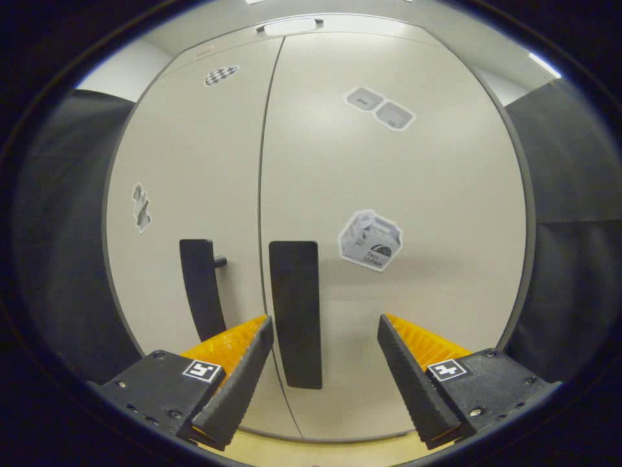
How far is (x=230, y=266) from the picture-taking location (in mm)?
163

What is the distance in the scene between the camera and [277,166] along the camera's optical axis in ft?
0.507

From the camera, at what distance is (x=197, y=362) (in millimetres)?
65

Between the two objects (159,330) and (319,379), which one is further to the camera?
(159,330)

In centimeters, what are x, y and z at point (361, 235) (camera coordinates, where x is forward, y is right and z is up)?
(14.9, 3.7, -0.1)

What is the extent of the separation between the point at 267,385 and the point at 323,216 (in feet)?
0.697

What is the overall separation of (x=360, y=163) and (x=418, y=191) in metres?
0.051

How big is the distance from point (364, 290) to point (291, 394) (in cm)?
16.8

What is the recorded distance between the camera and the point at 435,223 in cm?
14.1

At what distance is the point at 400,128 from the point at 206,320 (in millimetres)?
231

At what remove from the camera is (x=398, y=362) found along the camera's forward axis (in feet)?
0.277

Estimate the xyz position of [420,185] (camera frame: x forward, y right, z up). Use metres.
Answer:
(0.141, 0.085, 0.043)

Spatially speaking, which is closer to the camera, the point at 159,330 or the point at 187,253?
the point at 187,253

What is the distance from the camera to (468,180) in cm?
13.4

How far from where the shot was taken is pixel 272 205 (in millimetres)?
156

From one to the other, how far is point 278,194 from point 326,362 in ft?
0.571

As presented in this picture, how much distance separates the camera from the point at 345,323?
15.4cm

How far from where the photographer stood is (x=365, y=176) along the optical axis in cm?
14.7

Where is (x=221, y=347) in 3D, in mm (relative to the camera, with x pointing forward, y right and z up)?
(91, -51, -71)

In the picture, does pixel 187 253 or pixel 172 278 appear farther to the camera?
pixel 172 278

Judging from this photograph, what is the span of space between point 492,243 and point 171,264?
309mm
